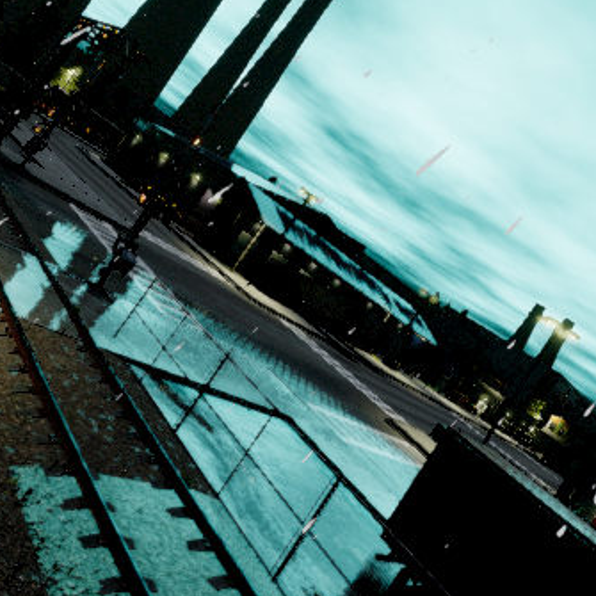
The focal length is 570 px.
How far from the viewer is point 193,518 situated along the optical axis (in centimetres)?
1046

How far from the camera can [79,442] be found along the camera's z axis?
1043cm

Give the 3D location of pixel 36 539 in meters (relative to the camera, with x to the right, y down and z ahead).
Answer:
(-3.31, 3.01, 7.99)

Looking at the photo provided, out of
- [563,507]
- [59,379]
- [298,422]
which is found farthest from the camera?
[298,422]

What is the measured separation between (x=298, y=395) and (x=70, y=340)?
38.5 ft

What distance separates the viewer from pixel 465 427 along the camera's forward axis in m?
63.3

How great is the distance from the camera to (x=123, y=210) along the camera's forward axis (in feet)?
151

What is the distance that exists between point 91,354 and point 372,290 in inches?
2220

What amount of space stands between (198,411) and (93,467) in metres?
6.70

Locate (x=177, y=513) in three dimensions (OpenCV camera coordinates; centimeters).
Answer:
(-200, 354, 1036)

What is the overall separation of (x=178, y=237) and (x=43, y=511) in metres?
46.6

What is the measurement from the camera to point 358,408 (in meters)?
32.5

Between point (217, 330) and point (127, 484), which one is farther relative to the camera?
point (217, 330)

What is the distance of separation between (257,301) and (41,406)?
35155 millimetres

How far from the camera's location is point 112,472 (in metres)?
10.3

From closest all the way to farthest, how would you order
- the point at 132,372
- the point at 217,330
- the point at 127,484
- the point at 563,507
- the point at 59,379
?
the point at 127,484 → the point at 59,379 → the point at 563,507 → the point at 132,372 → the point at 217,330

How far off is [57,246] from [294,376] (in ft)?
41.7

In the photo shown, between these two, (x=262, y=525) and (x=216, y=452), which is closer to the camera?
(x=262, y=525)

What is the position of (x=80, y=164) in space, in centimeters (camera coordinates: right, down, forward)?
(-2206, -1394, 5830)

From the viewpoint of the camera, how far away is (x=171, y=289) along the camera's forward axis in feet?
96.6

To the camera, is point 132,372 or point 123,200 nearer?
point 132,372

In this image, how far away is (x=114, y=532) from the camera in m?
8.51

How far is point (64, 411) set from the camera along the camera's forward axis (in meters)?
11.0
